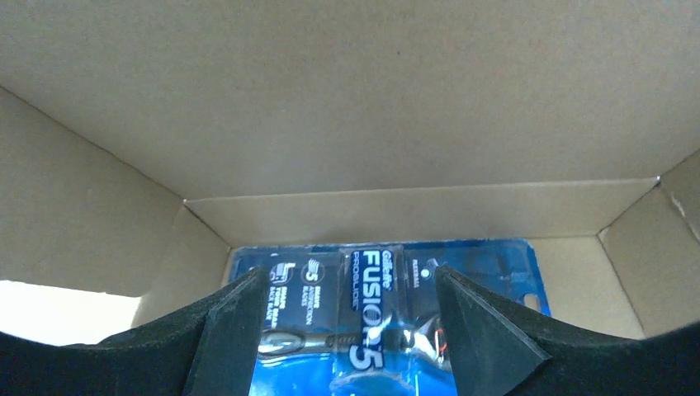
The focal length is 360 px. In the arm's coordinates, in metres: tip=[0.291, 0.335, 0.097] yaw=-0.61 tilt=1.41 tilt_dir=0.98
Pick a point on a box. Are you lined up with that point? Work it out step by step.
Box: pixel (472, 119)
Spot straight below the gripper: (365, 308)
Error right in the picture ≈ 0.050 m
Error up in the picture ≈ 0.041 m
Picture right, in the arm's axes = (cos(yaw), sin(yaw)) = (cos(-0.61), sin(-0.61)) = (0.820, -0.573)
Picture up, in the arm's axes = (-sin(yaw), cos(yaw)) = (0.573, 0.820)
Move = error right * picture right + error up * picture up = 0.050 * (0.820, -0.573) + 0.041 * (0.573, 0.820) = (0.064, 0.005) m
Goal = tip + move = (0.291, 0.335) + (0.064, 0.005) = (0.355, 0.340) m
Distance to move = sqrt(0.064^2 + 0.005^2) = 0.064 m
Lined up (within 0.02 m)? 0.064 >= 0.02, so no
